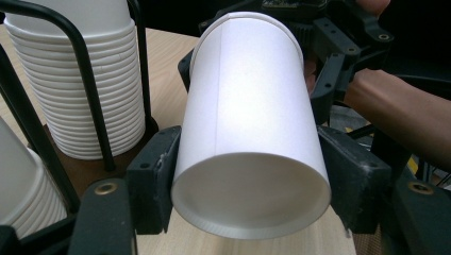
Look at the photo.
The white paper cup at (251, 189) is roughly two inches across.
The overall length of the white paper cup at (251, 189) works out to four inches.
Measured from the camera, the white paper cup at (251, 189) is three inches away.
